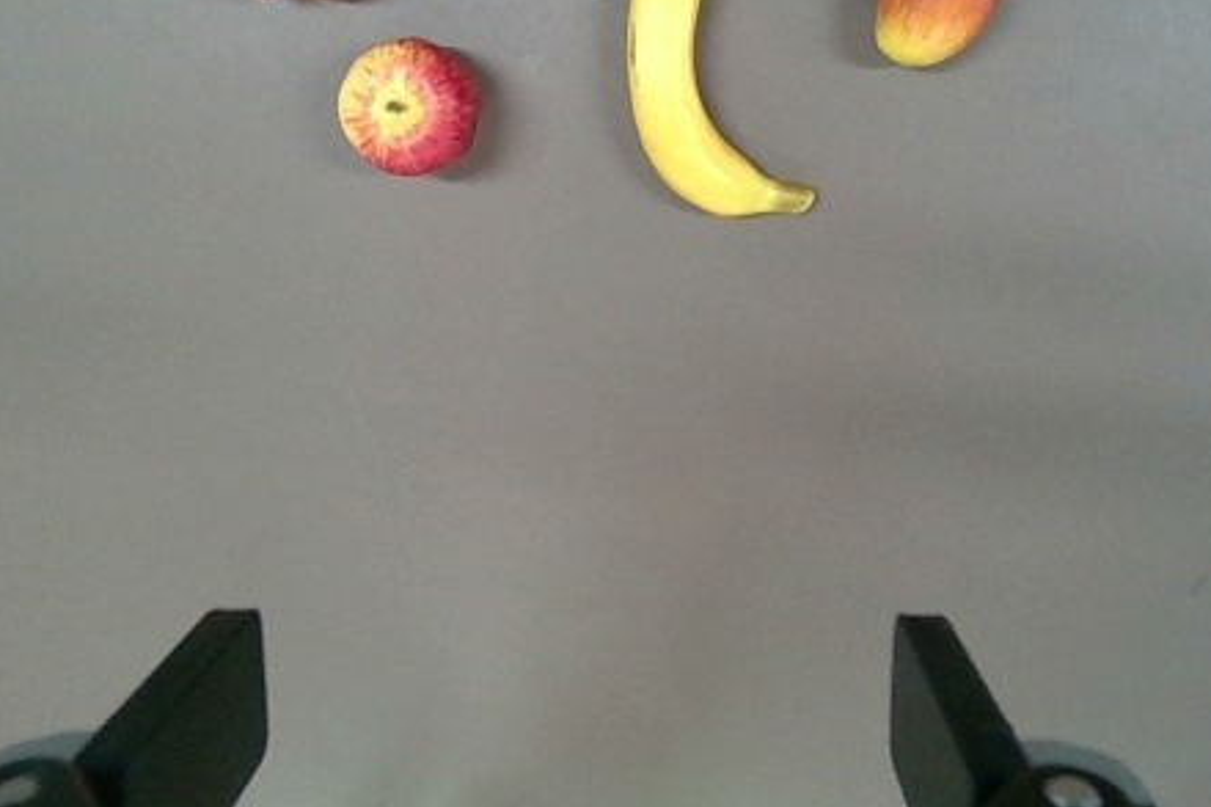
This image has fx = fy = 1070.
[request] Which side of the banana, left or right in the image, would need padding to protect it from a sideways knock against the apple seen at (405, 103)?
[reply] left
[request] A vertical line starts at the photo's centre and slides sideways. To reach a side edge without ever crossing the apple, which way should it slide, left or right?
[reply] right
